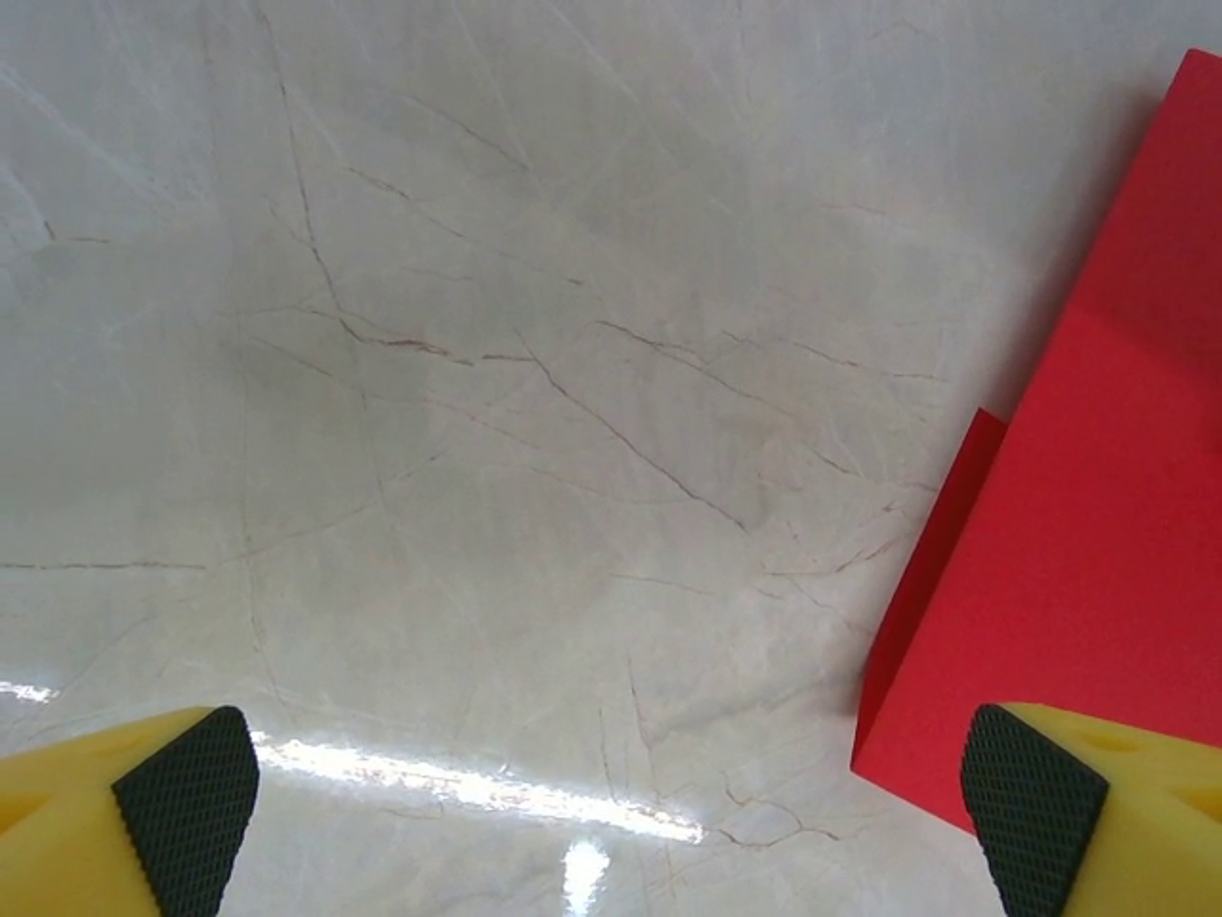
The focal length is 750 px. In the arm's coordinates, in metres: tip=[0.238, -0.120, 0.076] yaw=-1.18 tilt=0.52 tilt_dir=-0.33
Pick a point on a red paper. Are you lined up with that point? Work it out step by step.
Red paper: at (1079, 591)
Spot straight below the gripper: (496, 616)
Offset right in the image ≈ 0.133 m
Offset up in the image ≈ -0.003 m
Image right, in the arm's axes = (cos(yaw), sin(yaw)) = (cos(-1.18), sin(-1.18)) = (0.381, -0.925)
Image up, in the arm's axes = (-sin(yaw), cos(yaw)) = (0.925, 0.381)
Move = offset right · image right + offset up · image up = 0.133 · (0.381, -0.925) + (-0.003) · (0.925, 0.381) = (0.048, -0.124) m
Target = tip + move = (0.238, -0.120) + (0.048, -0.124) = (0.286, -0.244) m
Length of the move = √(0.048² + (-0.124)²) = 0.133 m
Lined up (within 0.02 m)? 0.133 ≥ 0.02, so no
